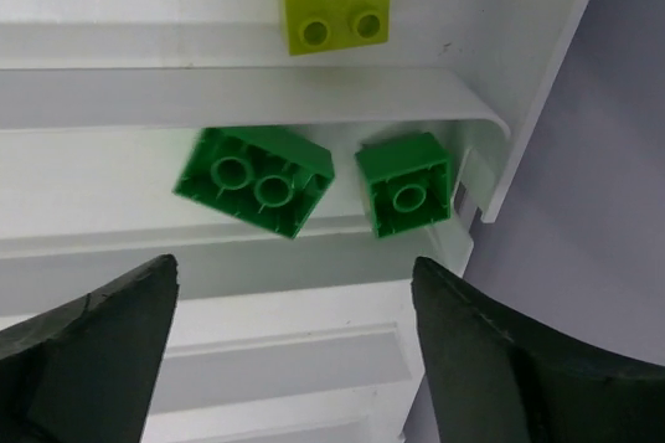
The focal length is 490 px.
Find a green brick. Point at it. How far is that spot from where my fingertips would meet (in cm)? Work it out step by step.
Where the fingertips would meet: at (292, 266), depth ≈ 14.9 cm
Green brick: at (266, 176), depth ≈ 16.4 cm
Ahead = object depth − fingertip depth = 16.4 − 14.9 = 1.5 cm
Right of the fingertips ≈ -0.9 cm
Down from the fingertips ≈ -2.8 cm
Total distance = √(ahead² + right² + down²) = √(1.5² + (-0.9)² + (-2.8)²) = 3.3 cm
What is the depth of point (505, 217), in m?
0.249
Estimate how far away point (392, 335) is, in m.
0.274
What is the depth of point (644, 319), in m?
0.175
